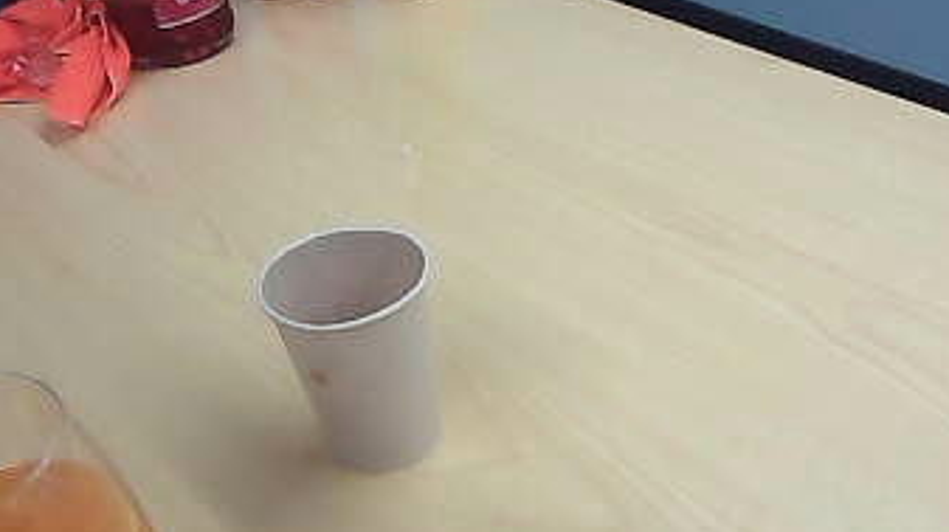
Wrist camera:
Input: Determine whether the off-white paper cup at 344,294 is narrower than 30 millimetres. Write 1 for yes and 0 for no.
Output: 0
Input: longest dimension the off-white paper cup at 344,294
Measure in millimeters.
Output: approx. 106 millimetres
